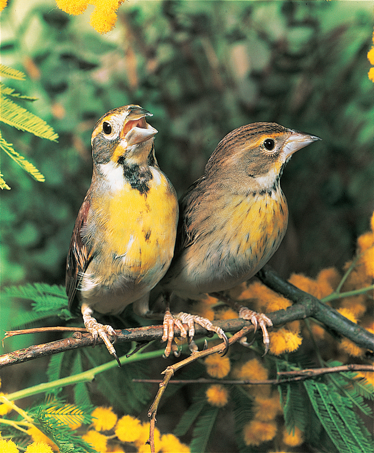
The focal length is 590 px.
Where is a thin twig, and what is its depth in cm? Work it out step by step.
Pixel: (180, 365)
Edges: (148, 412), (246, 327)
Apparent size = √((246 - 148)² + (412 - 327)²) = 130 px
Real size ≈ 6.0 cm
Depth = focal length × real size / apparent size = 590 × 6.0 / 130 = 27.2 cm
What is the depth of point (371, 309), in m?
0.372
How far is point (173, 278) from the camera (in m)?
0.325
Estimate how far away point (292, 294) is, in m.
0.336
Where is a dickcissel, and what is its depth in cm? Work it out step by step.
Pixel: (121, 222)
Edges: (110, 352), (137, 107)
Apparent size = √((137 - 110)² + (352 - 107)²) = 246 px
Real size ≈ 12.1 cm
Depth = focal length × real size / apparent size = 590 × 12.1 / 246 = 29.0 cm
